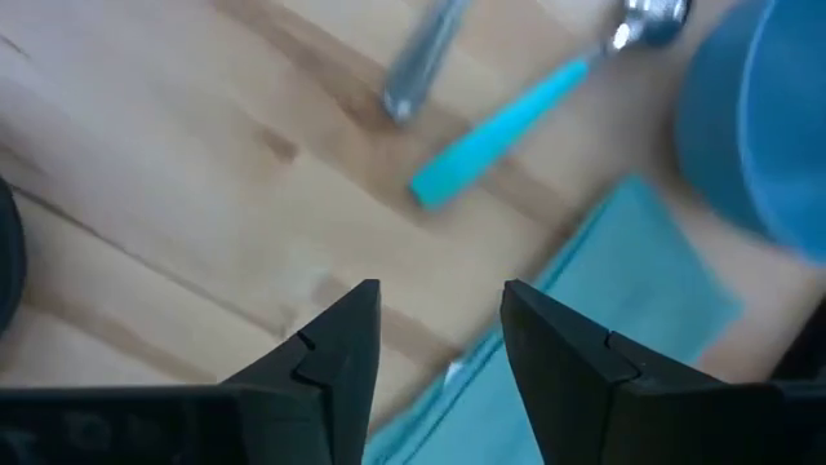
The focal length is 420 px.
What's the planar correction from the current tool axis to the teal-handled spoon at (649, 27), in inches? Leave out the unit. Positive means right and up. [4.6, 3.1]
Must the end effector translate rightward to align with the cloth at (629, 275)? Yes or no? yes
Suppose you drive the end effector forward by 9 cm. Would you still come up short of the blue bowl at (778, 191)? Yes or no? yes
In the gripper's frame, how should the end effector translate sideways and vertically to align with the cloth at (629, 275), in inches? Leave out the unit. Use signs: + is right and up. [4.6, -2.2]
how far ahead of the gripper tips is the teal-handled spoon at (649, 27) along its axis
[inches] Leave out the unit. 6.0
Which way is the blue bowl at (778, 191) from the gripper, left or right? right
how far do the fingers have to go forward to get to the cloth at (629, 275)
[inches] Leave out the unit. 4.9
